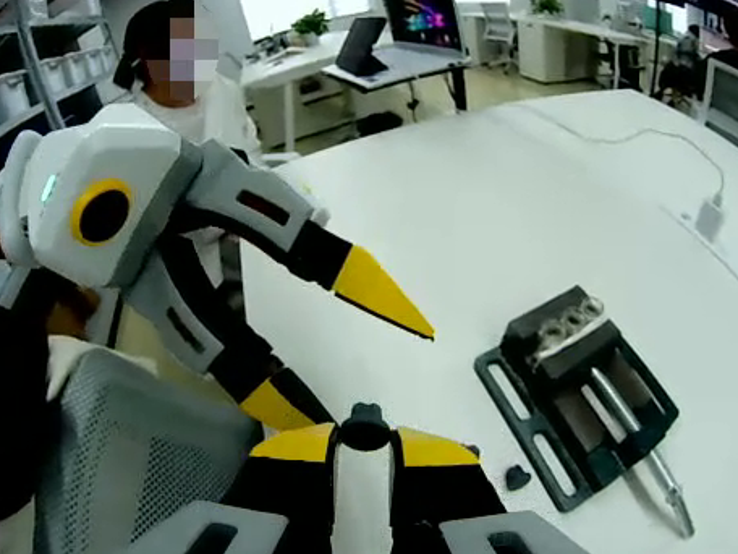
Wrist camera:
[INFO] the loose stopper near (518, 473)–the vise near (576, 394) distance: 72 mm
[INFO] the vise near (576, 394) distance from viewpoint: 209 mm
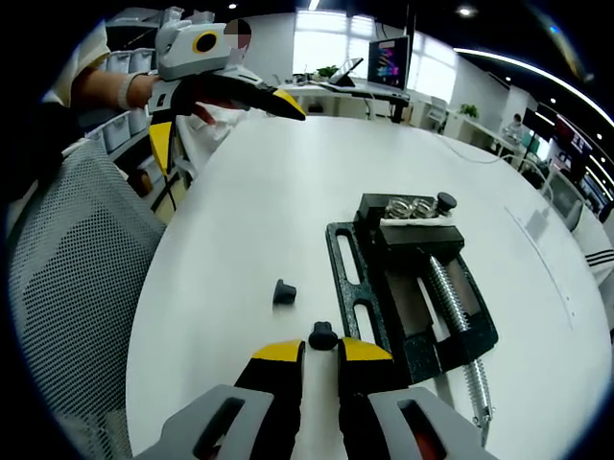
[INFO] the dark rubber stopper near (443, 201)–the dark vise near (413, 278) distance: 67 mm
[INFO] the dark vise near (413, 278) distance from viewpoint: 133 mm
